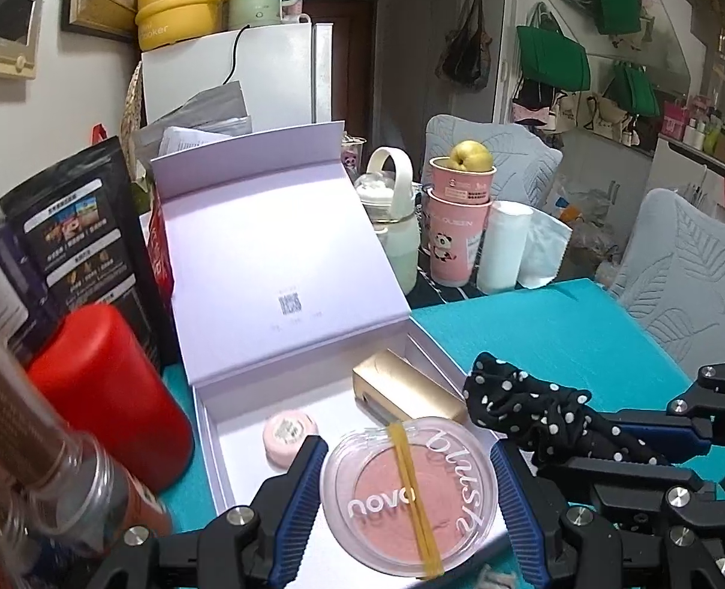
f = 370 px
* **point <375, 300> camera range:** 361 mm
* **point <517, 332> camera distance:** 417 mm
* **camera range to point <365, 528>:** 87 mm
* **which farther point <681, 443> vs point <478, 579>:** Point <478, 579>
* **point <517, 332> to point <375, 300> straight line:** 187 mm
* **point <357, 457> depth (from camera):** 101 mm
